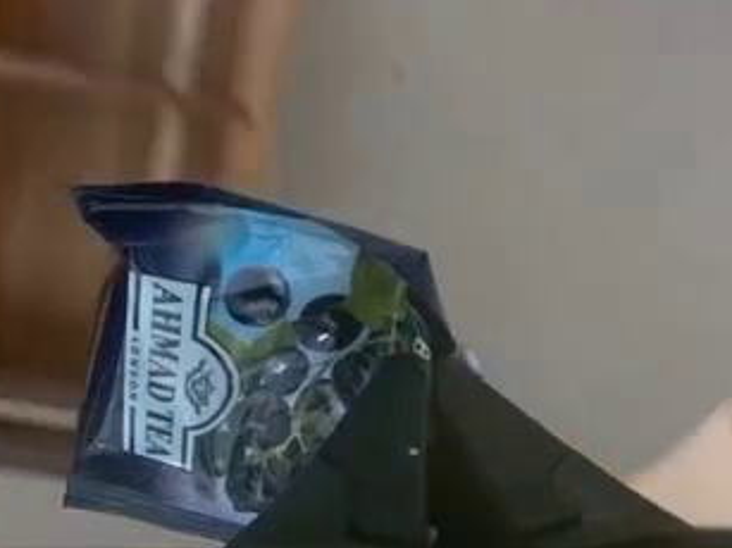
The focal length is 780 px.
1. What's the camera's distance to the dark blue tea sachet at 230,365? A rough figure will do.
109 mm
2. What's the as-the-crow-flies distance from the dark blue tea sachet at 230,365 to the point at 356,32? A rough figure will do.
127 mm
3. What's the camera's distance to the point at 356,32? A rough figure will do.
208 mm
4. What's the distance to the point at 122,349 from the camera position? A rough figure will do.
111 mm
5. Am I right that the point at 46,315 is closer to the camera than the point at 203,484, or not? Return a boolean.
false
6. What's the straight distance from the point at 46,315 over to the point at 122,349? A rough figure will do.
107 mm
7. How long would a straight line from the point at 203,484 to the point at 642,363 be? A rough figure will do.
167 mm
